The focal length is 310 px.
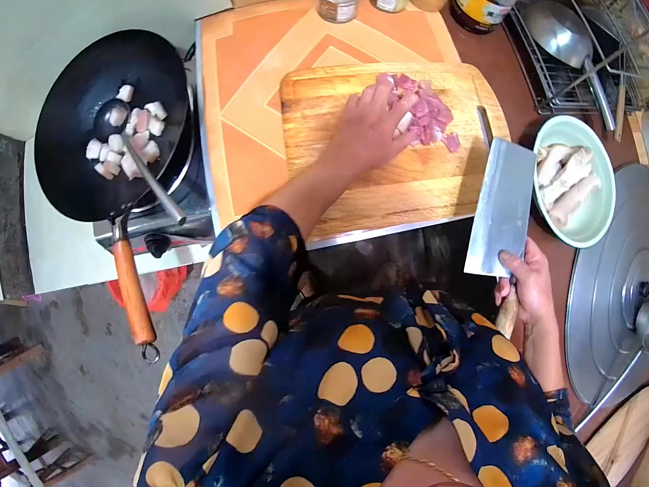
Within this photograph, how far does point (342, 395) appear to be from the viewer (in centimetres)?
18.8

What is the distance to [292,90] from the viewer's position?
46.5 cm

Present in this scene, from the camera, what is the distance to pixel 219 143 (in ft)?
1.595

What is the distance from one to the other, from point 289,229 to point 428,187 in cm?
27.1

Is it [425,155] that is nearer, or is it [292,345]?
[292,345]

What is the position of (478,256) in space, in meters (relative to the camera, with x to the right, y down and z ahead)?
(0.201, 0.019, 0.374)

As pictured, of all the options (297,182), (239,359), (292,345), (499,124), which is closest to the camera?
(239,359)

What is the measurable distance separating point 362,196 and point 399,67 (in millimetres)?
243

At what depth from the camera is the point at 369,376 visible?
210 millimetres

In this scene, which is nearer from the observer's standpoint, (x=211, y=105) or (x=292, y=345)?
(x=292, y=345)

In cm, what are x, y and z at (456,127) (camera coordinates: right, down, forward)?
(22.3, -19.4, 47.0)

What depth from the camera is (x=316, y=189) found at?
35.0 cm

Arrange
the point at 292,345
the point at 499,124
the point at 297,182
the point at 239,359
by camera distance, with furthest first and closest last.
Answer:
the point at 499,124 > the point at 297,182 > the point at 292,345 > the point at 239,359

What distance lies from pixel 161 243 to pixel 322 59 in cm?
45.2

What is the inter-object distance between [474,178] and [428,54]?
365 millimetres

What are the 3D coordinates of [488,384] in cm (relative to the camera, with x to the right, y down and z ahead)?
(12.9, 11.4, 20.4)

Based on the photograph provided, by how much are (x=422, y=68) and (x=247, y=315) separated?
0.484 meters

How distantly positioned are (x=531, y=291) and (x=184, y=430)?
0.377m

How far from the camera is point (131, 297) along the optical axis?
0.353 m

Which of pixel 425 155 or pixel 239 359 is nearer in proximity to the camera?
pixel 239 359

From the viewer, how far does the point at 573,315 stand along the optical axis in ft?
1.660

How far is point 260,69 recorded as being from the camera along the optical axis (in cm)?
48.0

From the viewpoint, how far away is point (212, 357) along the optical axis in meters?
0.206
